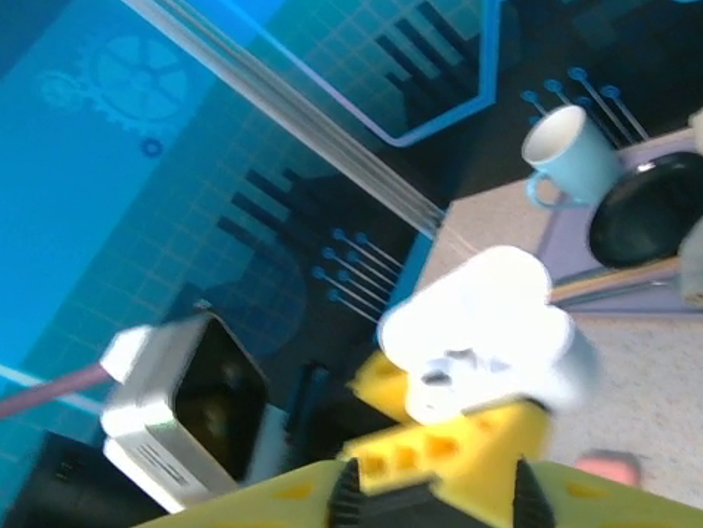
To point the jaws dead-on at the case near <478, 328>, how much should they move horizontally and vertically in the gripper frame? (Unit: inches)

0.6 in right and 0.9 in down

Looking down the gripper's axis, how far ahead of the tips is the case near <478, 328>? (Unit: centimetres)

8.9 cm

